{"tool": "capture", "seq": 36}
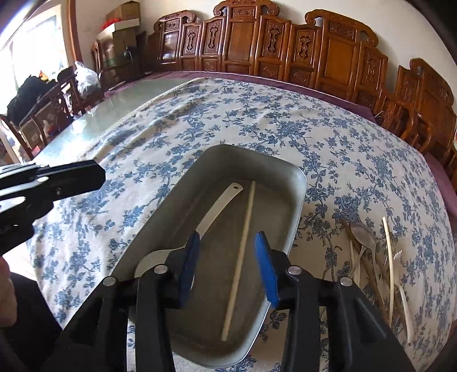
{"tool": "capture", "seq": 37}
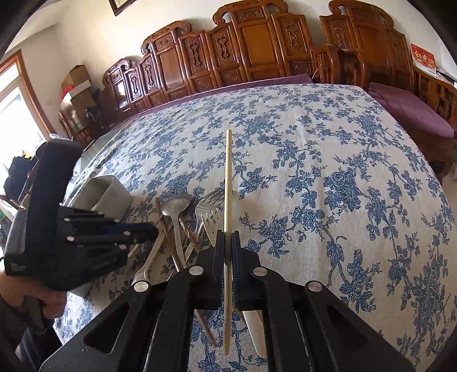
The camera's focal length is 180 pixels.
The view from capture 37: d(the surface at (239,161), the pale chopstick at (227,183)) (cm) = 13
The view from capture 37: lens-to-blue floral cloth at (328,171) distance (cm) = 20
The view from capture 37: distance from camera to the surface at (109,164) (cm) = 44
